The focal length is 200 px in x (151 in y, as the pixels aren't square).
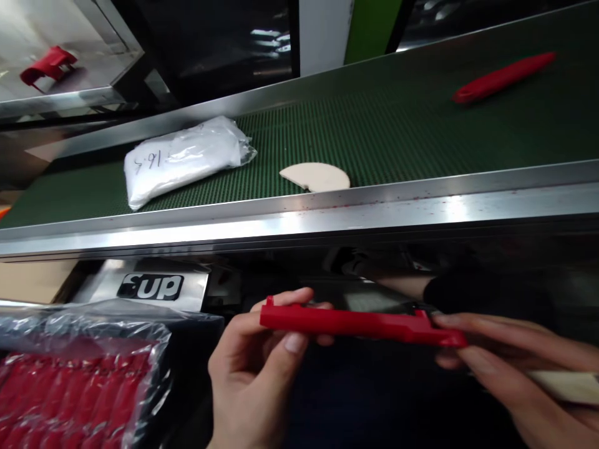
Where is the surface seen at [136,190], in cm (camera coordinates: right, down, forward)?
(-25.7, -7.2, 28.7)

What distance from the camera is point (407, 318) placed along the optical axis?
131mm

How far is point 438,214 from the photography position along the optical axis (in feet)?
0.692

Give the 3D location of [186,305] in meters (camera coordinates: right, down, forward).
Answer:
(-0.275, 0.261, 0.452)

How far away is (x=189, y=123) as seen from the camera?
14.79 inches

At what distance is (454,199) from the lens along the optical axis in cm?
21.3

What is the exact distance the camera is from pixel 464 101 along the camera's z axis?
0.267 metres

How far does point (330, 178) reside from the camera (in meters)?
0.244

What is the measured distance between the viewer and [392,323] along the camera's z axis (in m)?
0.129

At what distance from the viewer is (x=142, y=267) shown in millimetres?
492

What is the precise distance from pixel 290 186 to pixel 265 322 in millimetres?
206

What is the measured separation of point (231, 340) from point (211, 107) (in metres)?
0.481

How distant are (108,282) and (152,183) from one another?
17.77 inches

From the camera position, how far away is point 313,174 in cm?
25.1

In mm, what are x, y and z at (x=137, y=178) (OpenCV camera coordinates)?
(-261, -100, 296)
